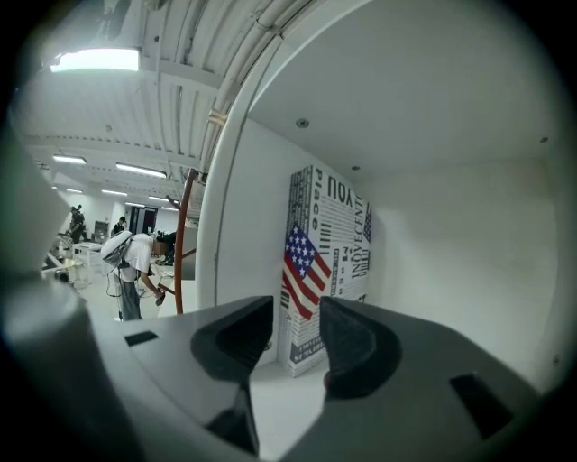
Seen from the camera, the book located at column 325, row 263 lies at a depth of 15 centimetres.
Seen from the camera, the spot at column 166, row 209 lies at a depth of 323 centimetres.
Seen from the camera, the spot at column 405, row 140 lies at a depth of 12 centimetres.
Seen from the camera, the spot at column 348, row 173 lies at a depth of 22 centimetres.
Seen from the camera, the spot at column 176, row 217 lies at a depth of 343 centimetres.
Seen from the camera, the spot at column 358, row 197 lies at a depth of 20 centimetres.
